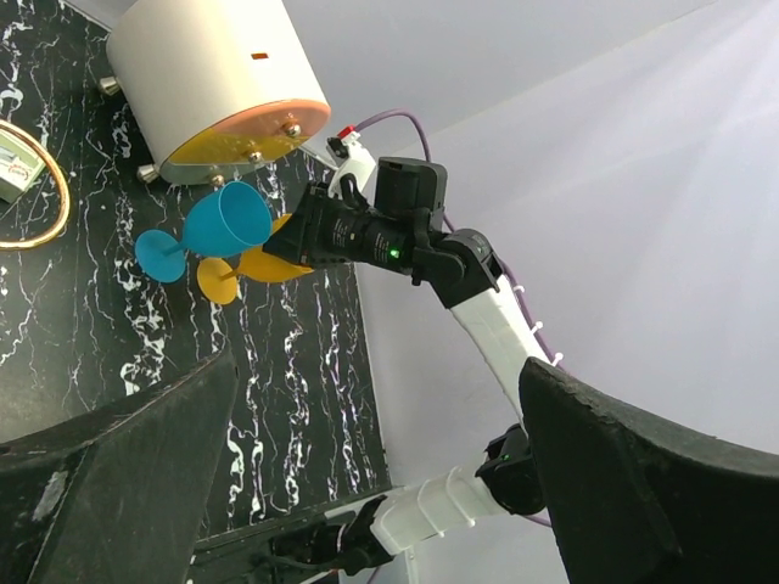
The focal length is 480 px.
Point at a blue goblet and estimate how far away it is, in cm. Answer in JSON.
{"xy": [247, 222], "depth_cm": 59.7}
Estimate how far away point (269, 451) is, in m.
0.70
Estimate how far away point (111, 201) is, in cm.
60.3
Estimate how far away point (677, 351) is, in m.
0.74
